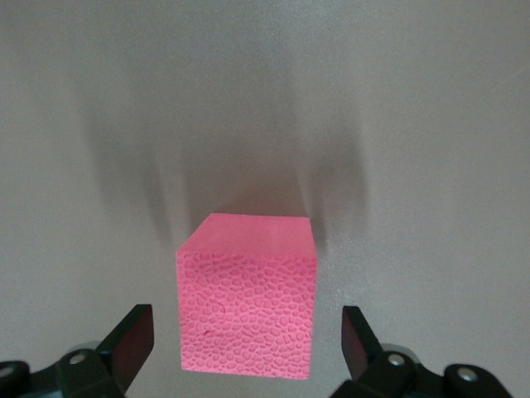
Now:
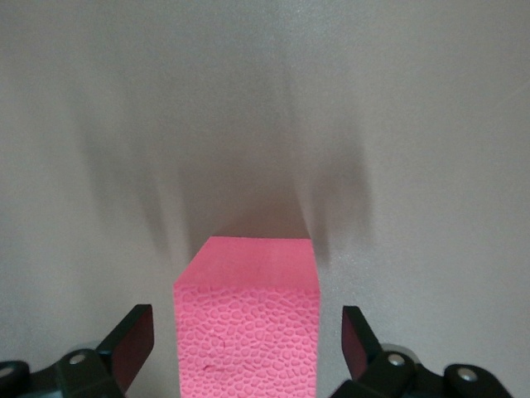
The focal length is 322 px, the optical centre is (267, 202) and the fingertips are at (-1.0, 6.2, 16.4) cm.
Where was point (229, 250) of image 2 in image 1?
[230, 224]
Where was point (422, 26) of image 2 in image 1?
[422, 10]
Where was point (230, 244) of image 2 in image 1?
[231, 219]
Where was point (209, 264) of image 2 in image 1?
[210, 235]
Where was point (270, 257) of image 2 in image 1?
[269, 231]
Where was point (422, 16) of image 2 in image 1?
[423, 0]
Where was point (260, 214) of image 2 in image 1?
[260, 192]
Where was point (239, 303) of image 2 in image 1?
[239, 270]
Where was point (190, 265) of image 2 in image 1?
[193, 236]
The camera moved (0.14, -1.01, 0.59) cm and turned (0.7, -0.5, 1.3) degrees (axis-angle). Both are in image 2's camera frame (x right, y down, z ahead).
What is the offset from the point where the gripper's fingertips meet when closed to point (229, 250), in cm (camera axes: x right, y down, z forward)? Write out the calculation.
Same point in image 1: (230, 224)
Lens distortion: small
Without the rotation = (230, 224) rotated by (-0.7, 0.5, -1.3) degrees = (233, 229)
Disparity in y = 229 − 250 = -21 px
Pixels from centre = 229 − 202 = 27 px
Depth = (focal length × move down − pixels from centre × move ahead) / disparity = (322 × (-1.01) − 27 × 0.59) / (-21) = (-325.22 − 15.93) / (-21) = -341.15 / (-21) = 16.2 cm
Right of the camera = (x − centre x) × depth / focal length = (229 − 267) × 16.2 / 322 = -1.9 cm
Down from the camera = (y − centre y) × depth / focal length = (250 − 202) × 16.2 / 322 = 2.4 cm
From the fingertips = (right, down, depth) − fingertips = (-1.9, 2.4, 16.2) − (-1.0, 6.2, 16.4) = (-0.9, -3.8, -0.2) cm
Would the fingertips close on that exact spot? no
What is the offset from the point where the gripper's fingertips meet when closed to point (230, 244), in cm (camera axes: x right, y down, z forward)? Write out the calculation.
Same point in image 1: (231, 219)
Lens distortion: small
Without the rotation = (231, 219) rotated by (-0.7, 0.5, -1.3) degrees = (234, 224)
Disparity in y = 224 − 244 = -20 px
Pixels from centre = 224 − 202 = 22 px
Depth = (focal length × move down − pixels from centre × move ahead) / disparity = (322 × (-1.01) − 22 × 0.59) / (-20) = (-325.22 − 12.98) / (-20) = -338.2 / (-20) = 16.9 cm
Right of the camera = (x − centre x) × depth / focal length = (230 − 267) × 16.9 / 322 = -1.9 cm
Down from the camera = (y − centre y) × depth / focal length = (244 − 202) × 16.9 / 322 = 2.2 cm
From the fingertips = (right, down, depth) − fingertips = (-1.9, 2.2, 16.9) − (-1.0, 6.2, 16.4) = (-0.9, -4.0, 0.5) cm
Would the fingertips close on that exact spot? no
